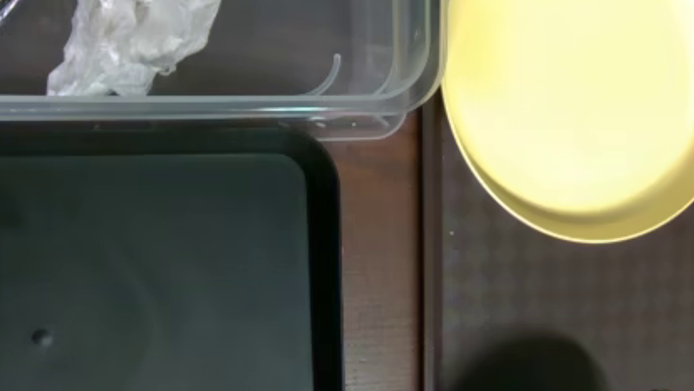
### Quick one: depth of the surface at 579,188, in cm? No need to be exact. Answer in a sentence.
The surface at 579,188 is at a depth of 30 centimeters.

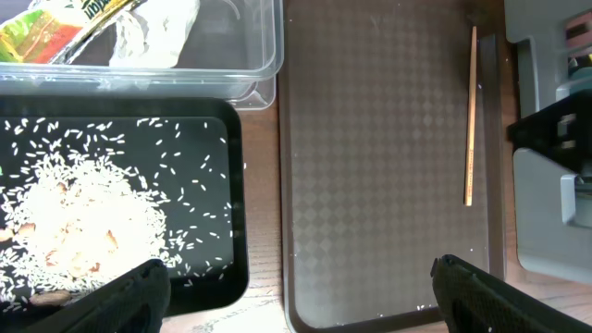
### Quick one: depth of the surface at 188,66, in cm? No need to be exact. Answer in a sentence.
The surface at 188,66 is at a depth of 30 centimeters.

